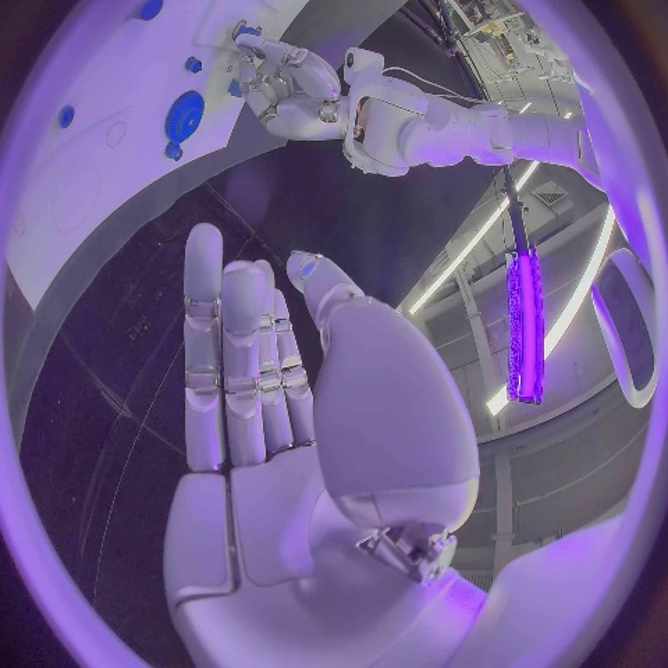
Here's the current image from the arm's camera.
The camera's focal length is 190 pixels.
**Question:** How far is the point at [451, 171] located from the point at [459, 359]?
(A) 365.3 cm (B) 214.1 cm
**Answer:** (B)

**Question:** How far is the point at [241, 215] located from the point at [263, 199]?
(A) 13.1 cm (B) 26.9 cm
**Answer:** (A)

**Question:** How far is the point at [180, 317] located from the point at [462, 167]?
(A) 106.0 cm (B) 173.3 cm
**Answer:** (B)

**Question:** i need the depth for the point at [241, 215]
(A) 142.0 cm (B) 82.6 cm (C) 48.1 cm
**Answer:** (B)

**Question:** Quick one: depth of the point at [459, 359]?
(A) 61.1 cm (B) 232.4 cm (C) 119.1 cm (D) 31.3 cm
**Answer:** (B)

